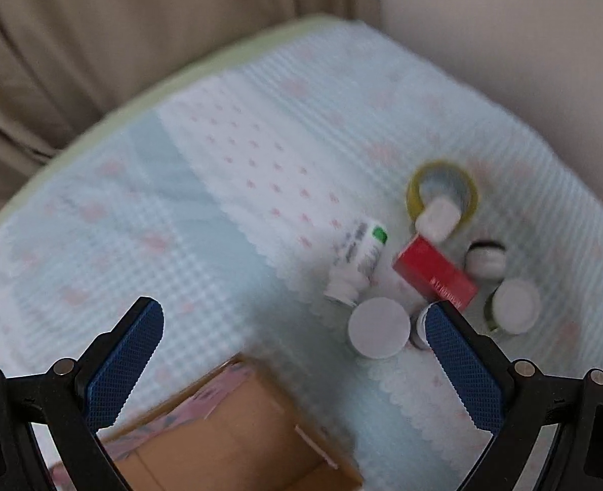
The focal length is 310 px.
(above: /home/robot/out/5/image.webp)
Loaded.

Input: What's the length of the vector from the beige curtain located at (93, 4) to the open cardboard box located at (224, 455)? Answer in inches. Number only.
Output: 28.5
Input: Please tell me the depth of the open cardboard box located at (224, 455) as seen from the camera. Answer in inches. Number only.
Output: 11.7
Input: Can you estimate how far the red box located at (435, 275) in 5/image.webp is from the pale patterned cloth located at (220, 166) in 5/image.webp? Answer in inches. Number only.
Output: 13.4
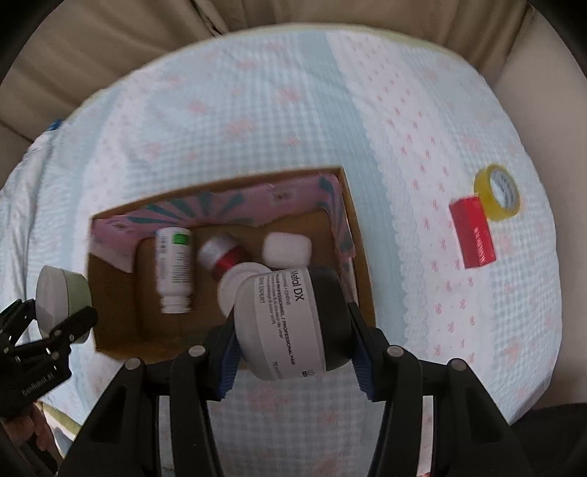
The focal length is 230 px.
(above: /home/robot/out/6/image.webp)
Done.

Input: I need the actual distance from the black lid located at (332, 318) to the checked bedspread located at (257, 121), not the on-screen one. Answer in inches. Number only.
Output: 13.0
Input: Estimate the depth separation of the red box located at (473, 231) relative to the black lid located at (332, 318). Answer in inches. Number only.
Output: 5.8
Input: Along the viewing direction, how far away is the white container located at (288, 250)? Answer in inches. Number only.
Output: 10.1
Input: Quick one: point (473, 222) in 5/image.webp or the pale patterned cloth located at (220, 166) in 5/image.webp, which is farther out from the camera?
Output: pale patterned cloth located at (220, 166) in 5/image.webp
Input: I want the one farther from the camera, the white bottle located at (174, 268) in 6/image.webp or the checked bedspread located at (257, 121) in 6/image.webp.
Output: checked bedspread
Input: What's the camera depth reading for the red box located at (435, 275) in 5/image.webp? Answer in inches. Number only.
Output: 13.2
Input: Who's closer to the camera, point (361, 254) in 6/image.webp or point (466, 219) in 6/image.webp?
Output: point (361, 254) in 6/image.webp
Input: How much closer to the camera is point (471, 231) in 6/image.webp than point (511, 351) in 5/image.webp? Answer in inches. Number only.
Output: 3.1
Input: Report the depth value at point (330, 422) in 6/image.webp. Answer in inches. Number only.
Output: 8.9
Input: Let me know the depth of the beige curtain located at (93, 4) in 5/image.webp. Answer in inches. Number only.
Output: 13.1
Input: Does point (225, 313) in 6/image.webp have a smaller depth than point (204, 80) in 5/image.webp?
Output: yes
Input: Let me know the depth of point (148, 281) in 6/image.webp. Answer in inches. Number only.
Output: 10.7
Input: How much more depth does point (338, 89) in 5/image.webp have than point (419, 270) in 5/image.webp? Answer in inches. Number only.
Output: 6.6
